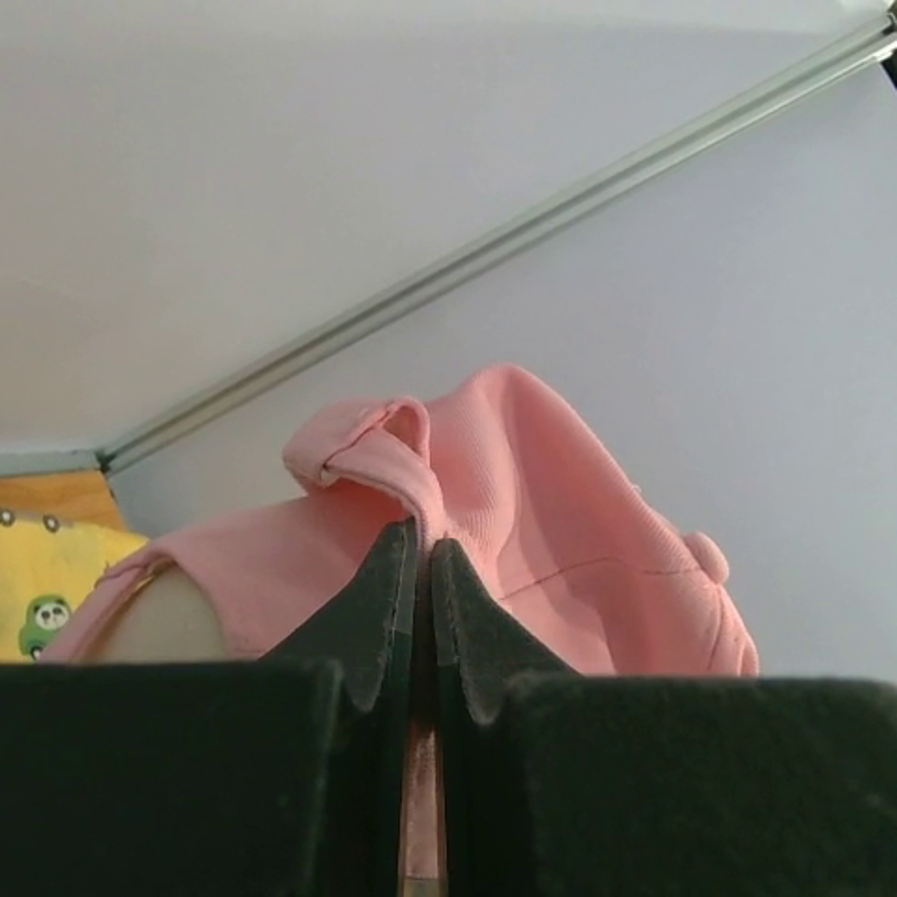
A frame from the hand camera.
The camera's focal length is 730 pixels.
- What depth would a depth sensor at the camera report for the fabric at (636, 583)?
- 20 cm
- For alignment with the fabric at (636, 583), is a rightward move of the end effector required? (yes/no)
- Yes
